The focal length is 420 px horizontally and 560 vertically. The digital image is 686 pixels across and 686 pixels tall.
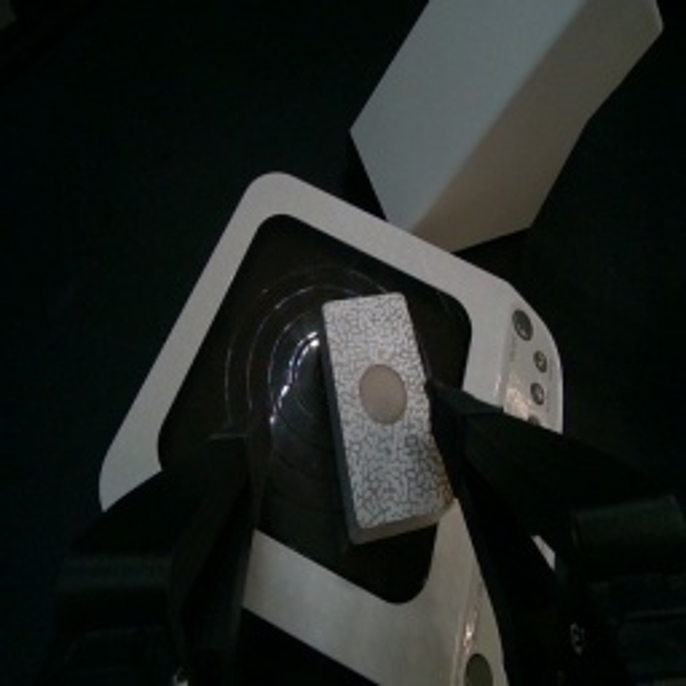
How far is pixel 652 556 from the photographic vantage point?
0.237ft

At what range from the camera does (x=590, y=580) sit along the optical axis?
72 mm

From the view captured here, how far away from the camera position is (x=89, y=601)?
68 mm

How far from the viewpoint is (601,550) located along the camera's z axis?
7.2 cm

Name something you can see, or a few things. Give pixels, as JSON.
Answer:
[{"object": "white scale", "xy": [231, 352]}]

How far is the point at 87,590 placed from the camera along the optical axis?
0.224 feet

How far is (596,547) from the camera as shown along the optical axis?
72mm

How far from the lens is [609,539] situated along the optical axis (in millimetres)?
72
